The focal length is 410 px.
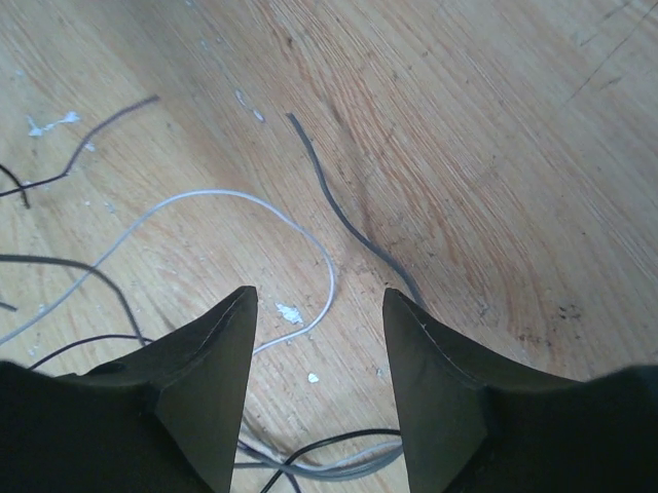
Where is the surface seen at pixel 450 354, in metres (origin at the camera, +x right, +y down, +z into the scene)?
(0.025, 0.022, 0.085)

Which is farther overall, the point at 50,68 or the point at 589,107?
the point at 50,68

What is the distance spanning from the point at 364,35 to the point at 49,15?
0.661 ft

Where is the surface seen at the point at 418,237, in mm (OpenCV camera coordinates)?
(42, -5, 194)

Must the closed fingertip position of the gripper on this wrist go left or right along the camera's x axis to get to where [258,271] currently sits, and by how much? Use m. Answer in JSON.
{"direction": "left", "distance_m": 0.033}

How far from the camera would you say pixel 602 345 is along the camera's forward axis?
0.17 meters

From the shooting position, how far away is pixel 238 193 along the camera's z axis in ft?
0.71

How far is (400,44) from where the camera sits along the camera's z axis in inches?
7.69

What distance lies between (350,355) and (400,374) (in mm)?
85

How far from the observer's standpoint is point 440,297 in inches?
7.53

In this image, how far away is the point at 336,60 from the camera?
0.20m

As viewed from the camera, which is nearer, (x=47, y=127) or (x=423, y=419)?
(x=423, y=419)

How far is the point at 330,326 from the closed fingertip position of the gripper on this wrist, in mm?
60

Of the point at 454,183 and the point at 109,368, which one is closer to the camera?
the point at 109,368

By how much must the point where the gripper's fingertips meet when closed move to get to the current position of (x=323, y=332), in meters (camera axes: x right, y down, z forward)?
(0.001, 0.024, 0.057)

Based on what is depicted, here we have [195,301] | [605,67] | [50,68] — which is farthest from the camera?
[50,68]

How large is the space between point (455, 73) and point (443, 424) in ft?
0.54

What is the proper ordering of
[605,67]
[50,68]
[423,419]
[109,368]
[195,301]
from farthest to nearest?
[50,68], [195,301], [605,67], [423,419], [109,368]

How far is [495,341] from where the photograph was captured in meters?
0.18

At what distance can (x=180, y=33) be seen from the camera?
22.6 centimetres

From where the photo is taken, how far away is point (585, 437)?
42mm

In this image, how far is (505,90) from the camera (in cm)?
18.3

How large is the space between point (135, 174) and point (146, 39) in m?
0.08

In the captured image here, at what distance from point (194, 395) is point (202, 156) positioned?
171 mm

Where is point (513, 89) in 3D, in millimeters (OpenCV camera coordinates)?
(83, -73, 182)

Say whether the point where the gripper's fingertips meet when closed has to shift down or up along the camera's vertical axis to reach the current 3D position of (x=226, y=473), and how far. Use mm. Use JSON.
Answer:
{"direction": "down", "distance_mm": 42}

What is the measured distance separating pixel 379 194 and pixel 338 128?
0.04m
